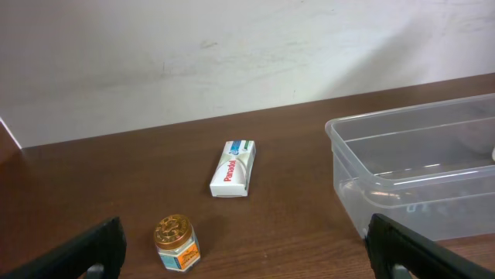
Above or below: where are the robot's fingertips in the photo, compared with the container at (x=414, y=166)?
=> below
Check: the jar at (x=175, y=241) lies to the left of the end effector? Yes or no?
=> yes
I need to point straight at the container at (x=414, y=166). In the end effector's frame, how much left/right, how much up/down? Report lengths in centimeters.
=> right: 23.4 centimeters, down: 11.5 centimeters
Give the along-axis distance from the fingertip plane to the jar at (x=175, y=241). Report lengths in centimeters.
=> 10.7 centimeters
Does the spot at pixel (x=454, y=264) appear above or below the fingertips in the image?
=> below
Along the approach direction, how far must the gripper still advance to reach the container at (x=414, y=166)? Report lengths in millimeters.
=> 228 millimeters
